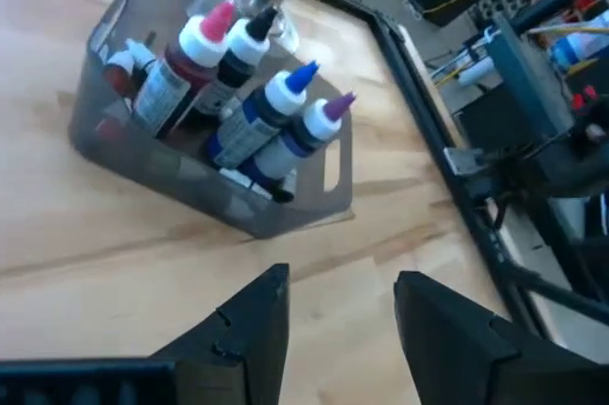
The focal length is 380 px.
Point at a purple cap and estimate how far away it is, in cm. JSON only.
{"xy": [337, 106], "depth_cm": 27.6}
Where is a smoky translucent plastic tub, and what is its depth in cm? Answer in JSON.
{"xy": [112, 141], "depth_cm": 23.5}
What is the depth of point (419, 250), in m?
0.496
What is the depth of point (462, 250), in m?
0.582
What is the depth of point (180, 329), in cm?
24.9
